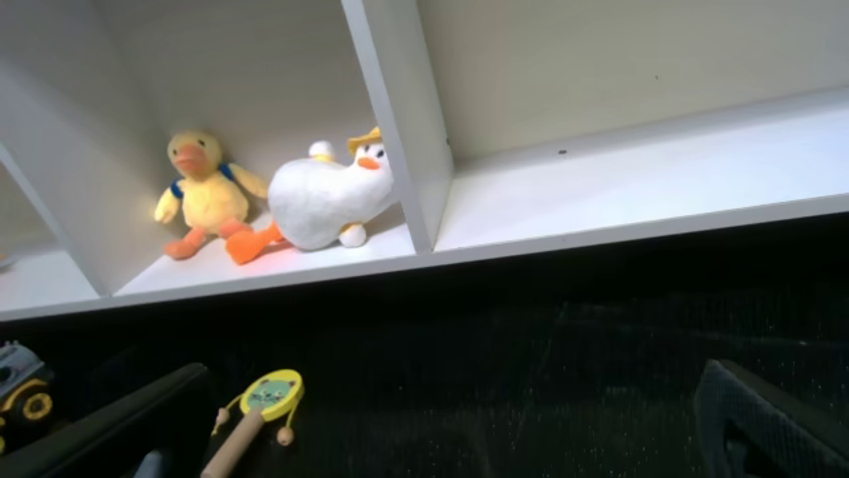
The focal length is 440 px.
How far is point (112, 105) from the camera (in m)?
0.432
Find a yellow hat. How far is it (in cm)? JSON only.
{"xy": [354, 140], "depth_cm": 35.7}
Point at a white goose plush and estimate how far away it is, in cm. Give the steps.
Position in the image: (328, 197)
Edge pixels: (297, 159), (318, 247)
Apparent size = √((318 − 297)² + (247 − 159)²) = 90 px
Real size ≈ 7.5 cm
Depth = focal length × real size / apparent size = 440 × 7.5 / 90 = 36.7 cm
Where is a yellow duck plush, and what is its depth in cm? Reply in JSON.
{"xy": [207, 190], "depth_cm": 45.0}
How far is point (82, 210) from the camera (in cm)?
39.2
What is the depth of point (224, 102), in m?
0.462
